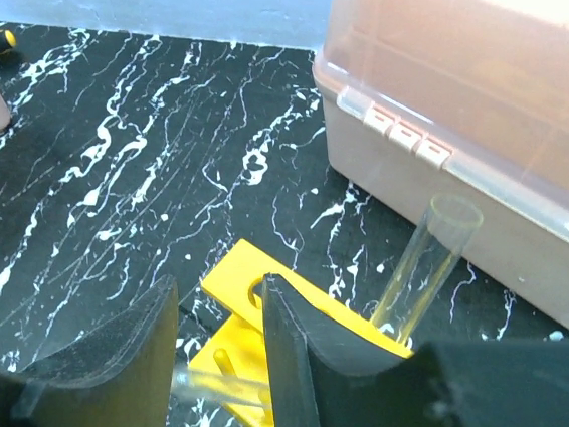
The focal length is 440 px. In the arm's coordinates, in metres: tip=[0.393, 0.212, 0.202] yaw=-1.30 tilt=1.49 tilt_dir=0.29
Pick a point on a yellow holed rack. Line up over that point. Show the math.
Yellow holed rack: pixel (232, 272)
Going straight down, the gripper lands at: (250, 401)
Error right in the image: about -0.001 m
Error up in the image: about 0.052 m
Image right, in the arm's axes = (cos(yaw), sin(yaw)) = (cos(-1.30), sin(-1.30)) = (0.267, -0.964)
Image up, in the arm's axes = (-sin(yaw), cos(yaw)) = (0.964, 0.267)
Move = error right * image right + error up * image up = -0.001 * (0.267, -0.964) + 0.052 * (0.964, 0.267) = (0.050, 0.015) m
Target = tip + move = (0.393, 0.212) + (0.050, 0.015) = (0.443, 0.227) m
Length of the move = sqrt(0.050^2 + 0.015^2) = 0.052 m
Already lined up (within 0.02 m)? 0.052 >= 0.02, so no
